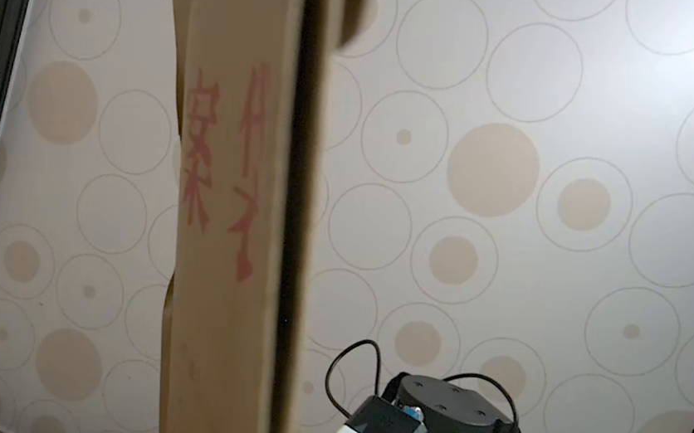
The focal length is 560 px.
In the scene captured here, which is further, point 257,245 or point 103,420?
point 103,420

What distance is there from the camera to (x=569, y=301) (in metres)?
0.743

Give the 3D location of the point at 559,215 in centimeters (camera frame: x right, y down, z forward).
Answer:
(24.7, 0.2, 73.7)

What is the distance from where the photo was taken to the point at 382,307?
747 mm

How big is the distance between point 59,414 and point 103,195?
0.321 metres

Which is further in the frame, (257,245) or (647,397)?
(647,397)

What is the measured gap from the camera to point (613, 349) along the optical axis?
746mm

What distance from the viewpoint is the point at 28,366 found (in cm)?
75.6

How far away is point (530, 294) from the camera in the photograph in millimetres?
743

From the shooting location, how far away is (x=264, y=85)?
0.070m

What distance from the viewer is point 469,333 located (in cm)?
74.8

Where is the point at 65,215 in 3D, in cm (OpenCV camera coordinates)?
(-40.4, -0.3, 74.3)

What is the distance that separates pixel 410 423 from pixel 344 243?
48.3 cm

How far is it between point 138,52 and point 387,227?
396 millimetres

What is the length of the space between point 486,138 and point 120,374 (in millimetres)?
578

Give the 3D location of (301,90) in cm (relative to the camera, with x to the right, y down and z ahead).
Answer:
(-0.6, -1.4, 6.7)

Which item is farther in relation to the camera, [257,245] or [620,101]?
[620,101]

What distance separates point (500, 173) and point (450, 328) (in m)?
0.191

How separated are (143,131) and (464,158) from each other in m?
0.419

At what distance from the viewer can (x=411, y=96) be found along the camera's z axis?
28.74 inches

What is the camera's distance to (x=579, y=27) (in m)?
0.723
